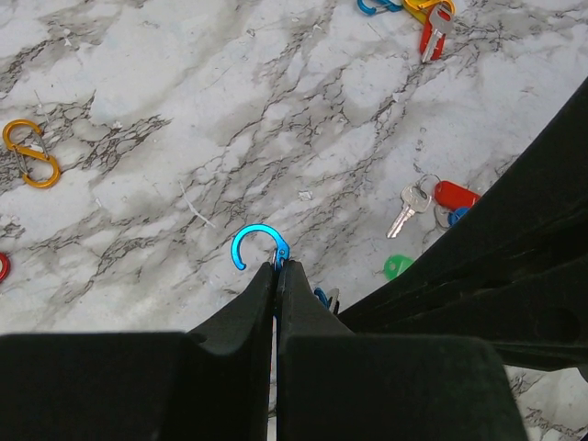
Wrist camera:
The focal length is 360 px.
**Question:** Quick check: width of the orange S-clip at (x=21, y=151)?
**Answer:** Looks like 0.020 m.

**Question:** Please estimate the real-world length of the orange S-clip at (x=21, y=151), taking its longest visible dimension.
**Answer:** Around 0.052 m, longest side.

**Question:** Which is more close to camera, the orange S-clip at (x=21, y=151) or the blue clip at (x=282, y=253)?
**Answer:** The blue clip is closer to the camera.

